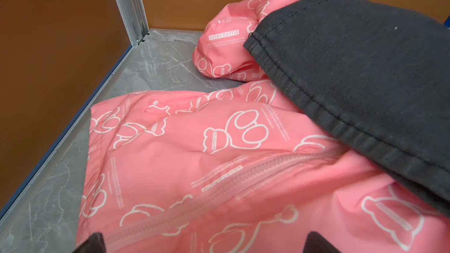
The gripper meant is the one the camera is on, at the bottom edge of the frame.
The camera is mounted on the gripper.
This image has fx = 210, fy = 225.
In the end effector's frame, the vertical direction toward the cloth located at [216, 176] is down.
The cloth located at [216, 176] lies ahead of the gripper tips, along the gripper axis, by 0.08 metres.
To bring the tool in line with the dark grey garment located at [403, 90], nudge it right.
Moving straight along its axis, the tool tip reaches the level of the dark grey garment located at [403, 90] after 0.08 metres.
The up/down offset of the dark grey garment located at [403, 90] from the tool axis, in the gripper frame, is 0.04 metres up.
